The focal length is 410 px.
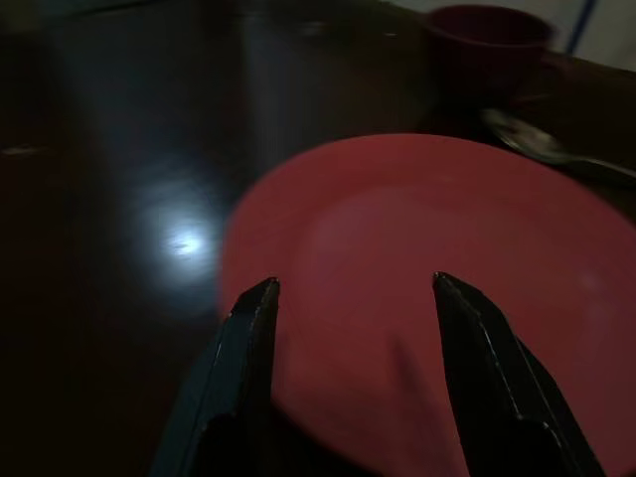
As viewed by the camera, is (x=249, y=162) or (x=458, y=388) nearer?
(x=458, y=388)

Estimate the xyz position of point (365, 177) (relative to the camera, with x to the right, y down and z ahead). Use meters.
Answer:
(0.029, -0.038, 0.261)

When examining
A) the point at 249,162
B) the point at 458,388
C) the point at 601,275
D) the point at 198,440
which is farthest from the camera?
the point at 249,162

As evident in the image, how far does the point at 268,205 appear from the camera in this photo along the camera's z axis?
0.230m

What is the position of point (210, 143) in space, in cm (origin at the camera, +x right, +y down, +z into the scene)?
(-8.7, -7.3, 31.9)

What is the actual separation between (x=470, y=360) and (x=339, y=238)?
0.477 feet

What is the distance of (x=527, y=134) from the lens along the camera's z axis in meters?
0.304

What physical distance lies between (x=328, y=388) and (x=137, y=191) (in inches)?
7.74

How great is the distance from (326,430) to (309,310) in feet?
0.205

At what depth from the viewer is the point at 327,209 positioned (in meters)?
0.242

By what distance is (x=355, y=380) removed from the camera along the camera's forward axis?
158 mm

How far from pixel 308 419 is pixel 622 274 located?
0.542 feet

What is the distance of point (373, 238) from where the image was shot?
0.741ft

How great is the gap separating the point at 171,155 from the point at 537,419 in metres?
0.298

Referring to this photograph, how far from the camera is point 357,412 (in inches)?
5.67

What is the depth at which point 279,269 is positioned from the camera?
202 millimetres

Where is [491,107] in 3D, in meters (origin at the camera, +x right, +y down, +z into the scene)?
(0.140, -0.104, 0.325)

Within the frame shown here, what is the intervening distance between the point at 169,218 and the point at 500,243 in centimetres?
19.6

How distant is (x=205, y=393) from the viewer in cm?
6.9

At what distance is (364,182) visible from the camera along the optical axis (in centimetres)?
25.9

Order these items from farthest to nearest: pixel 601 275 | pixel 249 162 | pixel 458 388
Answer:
pixel 249 162 → pixel 601 275 → pixel 458 388

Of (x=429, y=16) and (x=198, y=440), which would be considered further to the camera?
(x=429, y=16)
